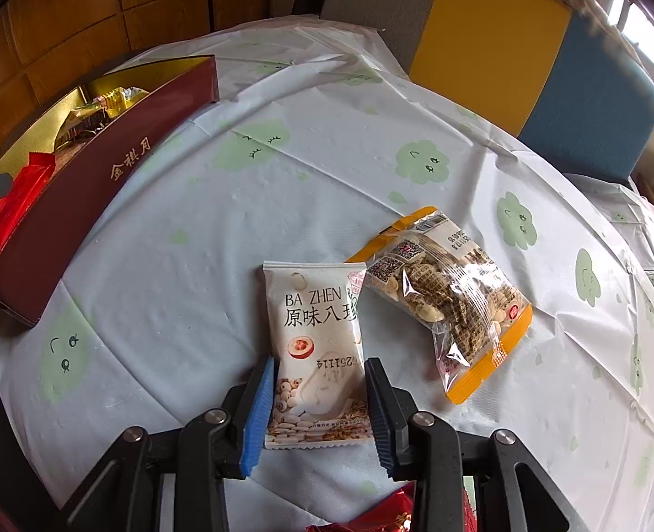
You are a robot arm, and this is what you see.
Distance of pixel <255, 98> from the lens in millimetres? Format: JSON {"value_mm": 241}
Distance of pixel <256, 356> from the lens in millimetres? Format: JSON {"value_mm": 120}
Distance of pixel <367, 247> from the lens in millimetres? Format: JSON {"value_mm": 156}
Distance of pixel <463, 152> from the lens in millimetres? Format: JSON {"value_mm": 228}
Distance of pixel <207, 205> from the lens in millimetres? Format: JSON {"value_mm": 161}
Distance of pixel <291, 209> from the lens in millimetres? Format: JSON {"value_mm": 165}
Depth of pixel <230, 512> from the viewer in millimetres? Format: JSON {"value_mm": 80}
